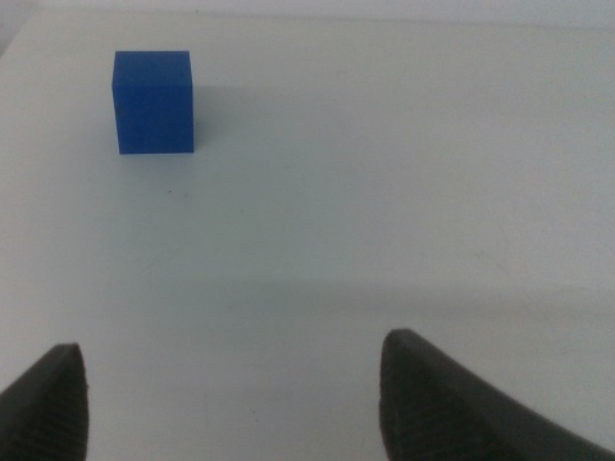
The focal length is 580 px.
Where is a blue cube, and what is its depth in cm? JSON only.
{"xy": [150, 72], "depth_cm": 37.4}
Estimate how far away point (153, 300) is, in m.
0.291
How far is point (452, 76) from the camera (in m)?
0.492
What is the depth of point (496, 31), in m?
0.571
